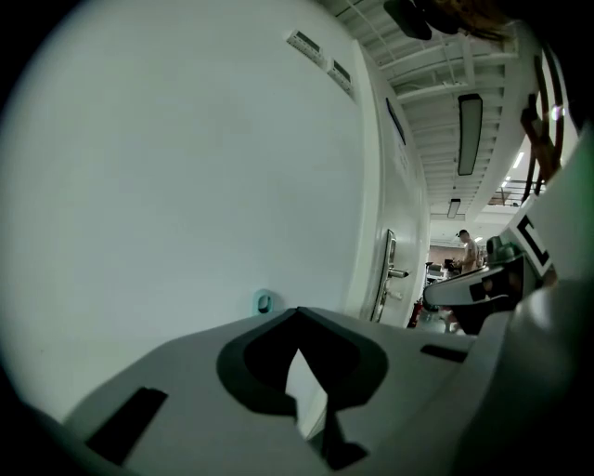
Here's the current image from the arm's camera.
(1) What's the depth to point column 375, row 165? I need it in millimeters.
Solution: roughly 271 mm
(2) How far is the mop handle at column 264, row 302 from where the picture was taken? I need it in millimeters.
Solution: roughly 151 mm
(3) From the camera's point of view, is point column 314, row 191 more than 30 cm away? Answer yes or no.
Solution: no
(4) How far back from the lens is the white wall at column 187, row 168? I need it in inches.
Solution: roughly 3.7 in
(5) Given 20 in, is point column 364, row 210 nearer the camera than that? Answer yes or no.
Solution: yes
